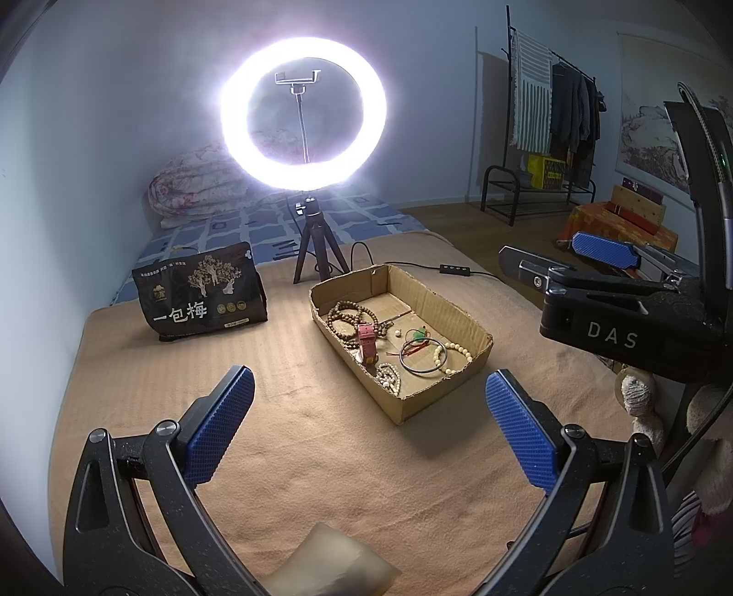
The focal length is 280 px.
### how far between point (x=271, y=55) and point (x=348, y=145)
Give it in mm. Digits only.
203

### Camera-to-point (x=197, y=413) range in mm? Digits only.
75

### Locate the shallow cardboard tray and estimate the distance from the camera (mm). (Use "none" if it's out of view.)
(x=458, y=317), 414 millimetres

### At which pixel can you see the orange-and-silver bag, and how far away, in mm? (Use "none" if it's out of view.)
none

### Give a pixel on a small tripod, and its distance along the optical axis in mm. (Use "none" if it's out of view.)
(x=311, y=222), 485 millimetres

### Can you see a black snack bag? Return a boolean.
true

